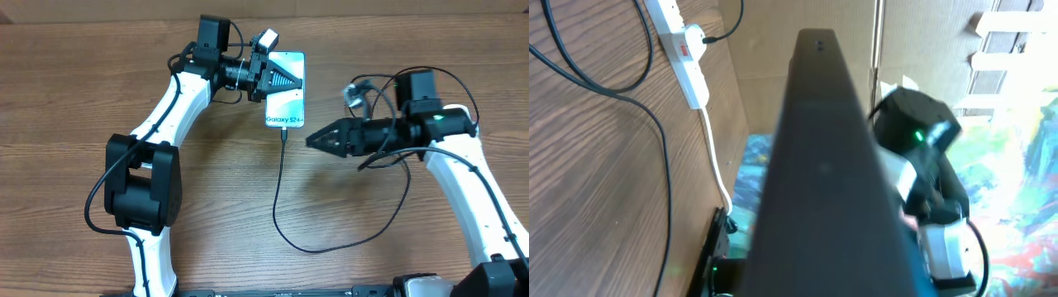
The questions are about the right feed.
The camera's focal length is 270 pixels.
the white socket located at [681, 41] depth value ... 42.7 cm
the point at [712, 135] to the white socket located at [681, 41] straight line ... 24.3 cm
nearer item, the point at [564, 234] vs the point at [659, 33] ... the point at [564, 234]
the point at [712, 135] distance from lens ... 62.4 cm
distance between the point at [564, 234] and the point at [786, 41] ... 70.0 cm
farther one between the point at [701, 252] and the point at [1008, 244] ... the point at [1008, 244]
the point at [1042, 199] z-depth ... 115.8 cm
